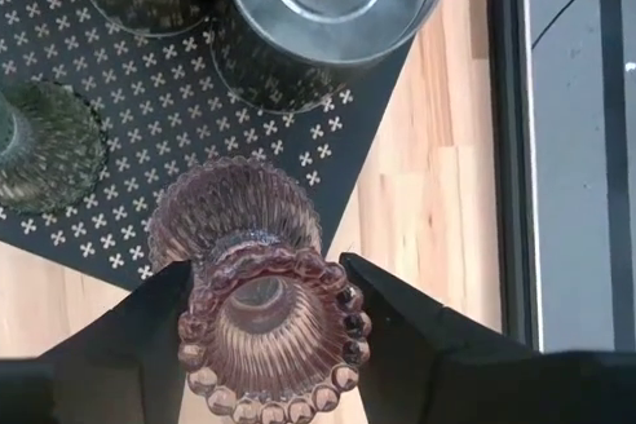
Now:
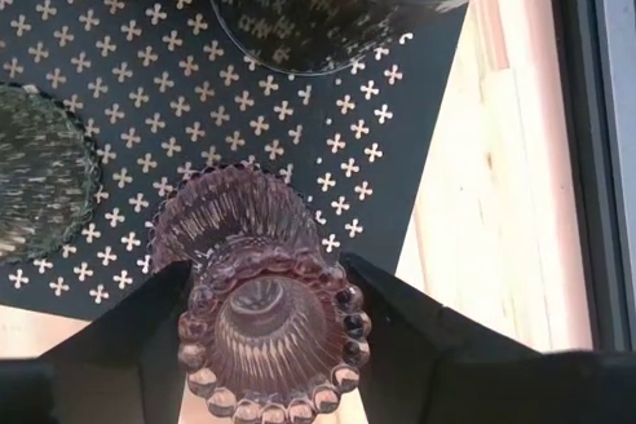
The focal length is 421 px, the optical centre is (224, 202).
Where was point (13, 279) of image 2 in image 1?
[24, 226]
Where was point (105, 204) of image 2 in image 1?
[105, 181]
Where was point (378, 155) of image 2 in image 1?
[316, 181]
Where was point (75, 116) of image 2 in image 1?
[96, 114]
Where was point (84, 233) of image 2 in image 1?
[85, 200]
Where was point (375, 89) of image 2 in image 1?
[321, 132]
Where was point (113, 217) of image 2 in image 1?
[109, 192]
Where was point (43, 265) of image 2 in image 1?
[49, 219]
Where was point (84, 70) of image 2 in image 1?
[110, 82]
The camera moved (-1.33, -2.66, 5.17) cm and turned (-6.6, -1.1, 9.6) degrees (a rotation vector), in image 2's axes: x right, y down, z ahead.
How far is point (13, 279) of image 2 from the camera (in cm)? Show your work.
In image 1: (24, 226)
Lens distortion: small
With the camera's turn undone = (24, 226) rotated by (6.6, 1.1, -9.6) degrees = (37, 210)
Parallax in y = 210 - 279 = -69 px
Pixels from centre = 210 - 202 = 8 px
Depth = (focal length * move down - pixels from centre * move ahead) / parallax = (421 * (-2.66) - 8 * 5.17) / (-69) = (-1119.86 - 41.36) / (-69) = -1161.22 / (-69) = 16.8 cm
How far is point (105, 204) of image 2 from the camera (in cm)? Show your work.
In image 1: (105, 181)
Lens distortion: small
With the camera's turn undone = (105, 181) rotated by (6.6, 1.1, -9.6) degrees = (107, 152)
Parallax in y = 152 - 204 = -52 px
Pixels from centre = 152 - 202 = -50 px
Depth = (focal length * move down - pixels from centre * move ahead) / parallax = (421 * (-2.66) - (-50) * 5.17) / (-52) = (-1119.86 - (-258.5)) / (-52) = -861.36 / (-52) = 16.6 cm
